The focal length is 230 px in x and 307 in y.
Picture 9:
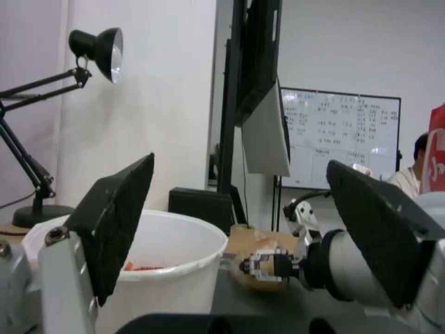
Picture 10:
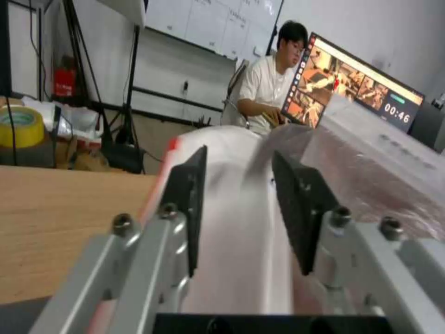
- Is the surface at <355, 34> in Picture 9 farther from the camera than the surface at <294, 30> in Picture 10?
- yes
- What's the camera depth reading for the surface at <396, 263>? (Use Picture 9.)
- approximately 0.08 m
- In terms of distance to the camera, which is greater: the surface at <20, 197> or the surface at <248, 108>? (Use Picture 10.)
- the surface at <248, 108>
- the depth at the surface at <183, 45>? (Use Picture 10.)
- approximately 2.61 m
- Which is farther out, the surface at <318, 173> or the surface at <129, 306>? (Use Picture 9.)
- the surface at <318, 173>
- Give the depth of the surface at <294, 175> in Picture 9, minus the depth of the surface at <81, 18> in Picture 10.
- 0.74 m
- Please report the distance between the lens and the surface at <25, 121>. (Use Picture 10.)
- approximately 0.71 m
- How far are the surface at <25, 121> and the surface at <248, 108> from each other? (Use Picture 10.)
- approximately 1.36 m
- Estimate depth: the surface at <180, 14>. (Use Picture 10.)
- approximately 2.33 m
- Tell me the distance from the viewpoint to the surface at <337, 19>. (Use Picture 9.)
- approximately 2.79 m
